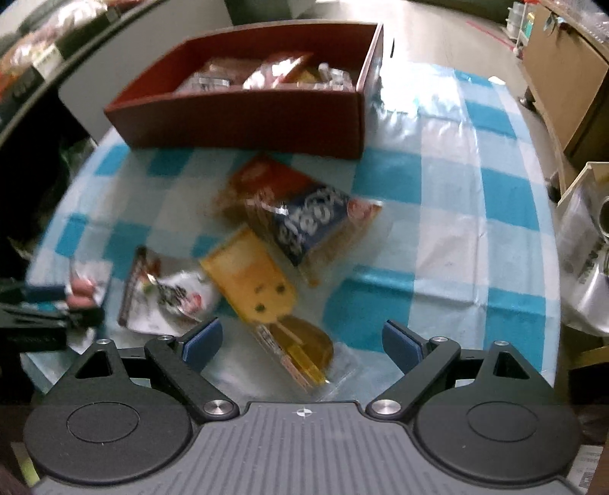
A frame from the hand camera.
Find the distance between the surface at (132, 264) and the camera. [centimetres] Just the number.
22.0

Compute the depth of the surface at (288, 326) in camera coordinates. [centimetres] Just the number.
17.2

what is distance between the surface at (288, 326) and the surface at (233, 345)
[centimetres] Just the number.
4.3

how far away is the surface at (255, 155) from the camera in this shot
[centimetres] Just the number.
23.8

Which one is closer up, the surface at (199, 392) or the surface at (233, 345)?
surface at (199, 392)

